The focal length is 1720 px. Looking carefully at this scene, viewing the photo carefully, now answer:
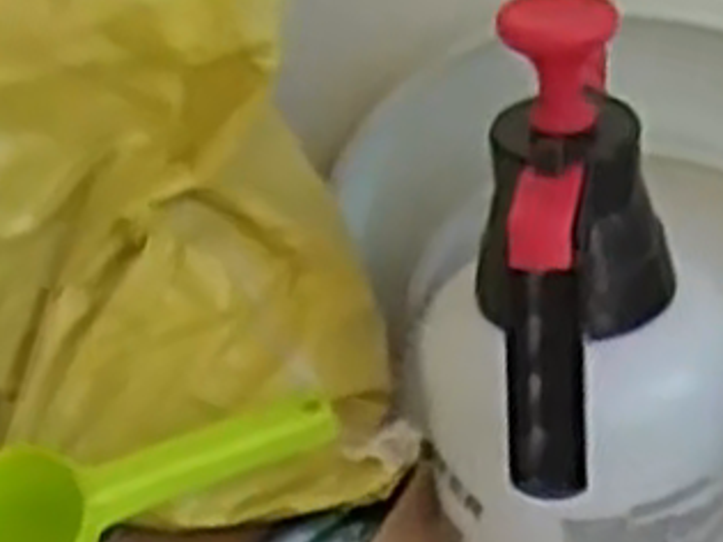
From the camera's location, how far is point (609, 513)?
628 mm

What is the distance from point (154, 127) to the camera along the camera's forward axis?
0.659 meters

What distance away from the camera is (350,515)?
0.677m

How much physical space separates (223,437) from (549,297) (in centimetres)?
14.0

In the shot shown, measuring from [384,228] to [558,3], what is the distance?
0.220m

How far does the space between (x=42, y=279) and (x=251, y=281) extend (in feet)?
0.264

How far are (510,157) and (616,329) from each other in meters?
0.075

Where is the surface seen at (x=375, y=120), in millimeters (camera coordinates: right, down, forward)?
(6, -66, 767)

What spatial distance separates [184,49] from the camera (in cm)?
61.7

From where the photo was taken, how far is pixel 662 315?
2.051 ft

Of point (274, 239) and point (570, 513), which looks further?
point (274, 239)

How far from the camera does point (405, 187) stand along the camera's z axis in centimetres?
77.9

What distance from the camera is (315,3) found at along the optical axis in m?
0.764

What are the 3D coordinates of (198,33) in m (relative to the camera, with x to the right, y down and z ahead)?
(-0.057, -0.083, 0.616)

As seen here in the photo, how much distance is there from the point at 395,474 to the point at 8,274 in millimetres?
170

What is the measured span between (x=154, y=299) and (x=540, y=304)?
16.9 centimetres

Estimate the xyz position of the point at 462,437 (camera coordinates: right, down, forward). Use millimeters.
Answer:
(38, 63, 648)

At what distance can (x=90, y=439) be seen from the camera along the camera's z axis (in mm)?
672

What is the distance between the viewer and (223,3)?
0.614 metres
